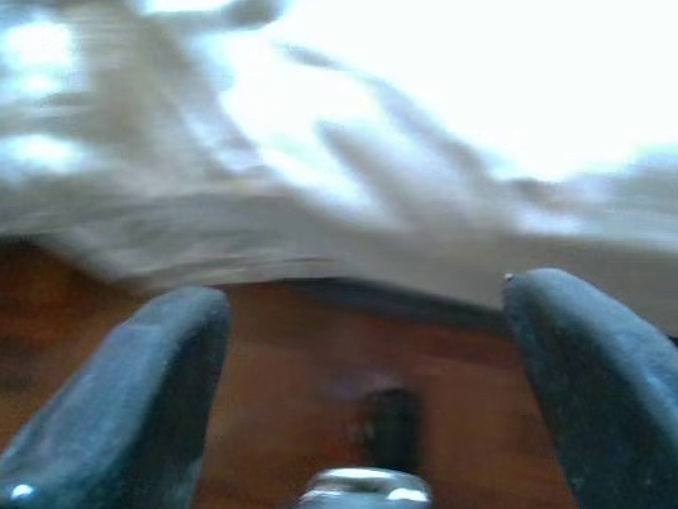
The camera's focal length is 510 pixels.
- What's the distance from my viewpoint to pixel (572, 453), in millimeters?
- 76 millimeters
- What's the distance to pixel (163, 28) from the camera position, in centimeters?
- 30.4 centimeters
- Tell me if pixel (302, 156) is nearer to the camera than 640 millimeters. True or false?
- True
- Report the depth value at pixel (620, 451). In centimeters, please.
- 6.4 centimeters
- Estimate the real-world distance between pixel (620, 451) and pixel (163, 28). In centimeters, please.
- 32.0 centimeters
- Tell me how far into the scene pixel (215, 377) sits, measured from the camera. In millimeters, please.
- 96 millimeters
